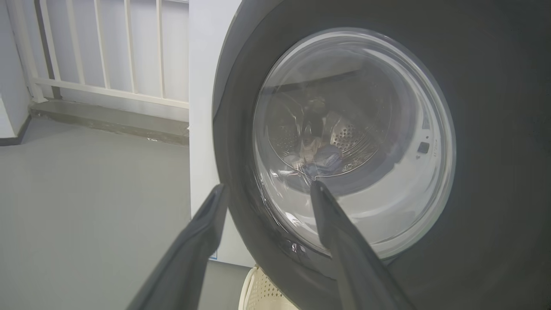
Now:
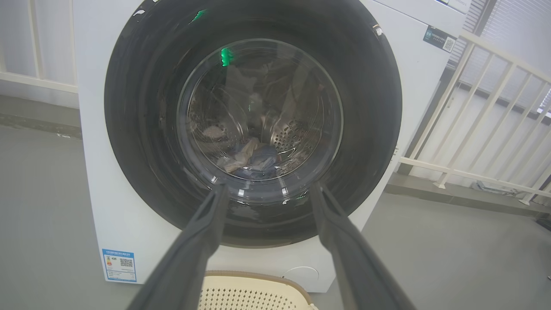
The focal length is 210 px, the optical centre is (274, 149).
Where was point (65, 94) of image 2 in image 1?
[152, 105]
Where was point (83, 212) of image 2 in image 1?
[172, 200]
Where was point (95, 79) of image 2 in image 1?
[199, 90]
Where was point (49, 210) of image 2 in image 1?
[146, 198]
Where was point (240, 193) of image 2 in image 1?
[307, 183]
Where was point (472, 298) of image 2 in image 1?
out of view
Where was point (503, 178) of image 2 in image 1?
out of view
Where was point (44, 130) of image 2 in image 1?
[137, 134]
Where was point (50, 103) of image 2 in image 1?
[141, 113]
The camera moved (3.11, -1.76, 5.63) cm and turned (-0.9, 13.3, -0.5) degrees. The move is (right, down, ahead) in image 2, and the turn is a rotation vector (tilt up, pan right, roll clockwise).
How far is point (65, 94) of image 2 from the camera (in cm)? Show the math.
Same point in image 1: (152, 105)
Lens distortion: too large to triangulate
Estimated depth ~ 93.6 cm
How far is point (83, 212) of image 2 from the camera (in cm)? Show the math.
Same point in image 1: (172, 200)
Lens distortion: too large to triangulate
Estimated depth ~ 62.2 cm
